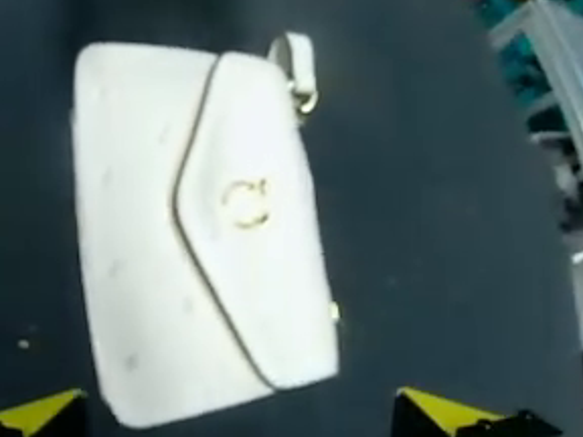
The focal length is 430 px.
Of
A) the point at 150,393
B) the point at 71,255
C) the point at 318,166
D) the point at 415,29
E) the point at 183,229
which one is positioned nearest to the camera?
the point at 150,393

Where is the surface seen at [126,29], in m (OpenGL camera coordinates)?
(-0.117, 0.141, -0.277)

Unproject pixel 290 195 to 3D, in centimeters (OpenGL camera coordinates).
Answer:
(0.0, 1.3, -23.7)

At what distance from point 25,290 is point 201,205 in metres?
0.116

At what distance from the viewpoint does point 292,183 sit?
240mm

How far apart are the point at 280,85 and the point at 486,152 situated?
0.263 metres

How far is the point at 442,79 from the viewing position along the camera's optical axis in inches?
16.33

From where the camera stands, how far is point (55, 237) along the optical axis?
8.78 inches

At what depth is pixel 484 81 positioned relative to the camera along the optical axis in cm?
45.5

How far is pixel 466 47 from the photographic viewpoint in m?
0.459

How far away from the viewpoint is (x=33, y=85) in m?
0.238

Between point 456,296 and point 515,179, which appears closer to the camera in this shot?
point 456,296

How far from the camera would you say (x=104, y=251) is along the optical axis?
184mm

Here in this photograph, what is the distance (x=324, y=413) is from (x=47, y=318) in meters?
0.186

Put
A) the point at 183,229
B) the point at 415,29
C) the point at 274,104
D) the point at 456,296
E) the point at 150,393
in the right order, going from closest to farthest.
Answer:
the point at 150,393, the point at 183,229, the point at 274,104, the point at 456,296, the point at 415,29

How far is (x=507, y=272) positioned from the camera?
383 millimetres

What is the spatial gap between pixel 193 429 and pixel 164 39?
0.879ft

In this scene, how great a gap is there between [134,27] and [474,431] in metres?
0.315

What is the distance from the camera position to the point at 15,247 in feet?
0.691

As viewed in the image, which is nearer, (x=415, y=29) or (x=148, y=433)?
(x=148, y=433)

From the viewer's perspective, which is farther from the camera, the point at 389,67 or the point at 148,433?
the point at 389,67

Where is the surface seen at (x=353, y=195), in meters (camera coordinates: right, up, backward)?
(0.047, 0.018, -0.321)

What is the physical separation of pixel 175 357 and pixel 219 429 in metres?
0.081
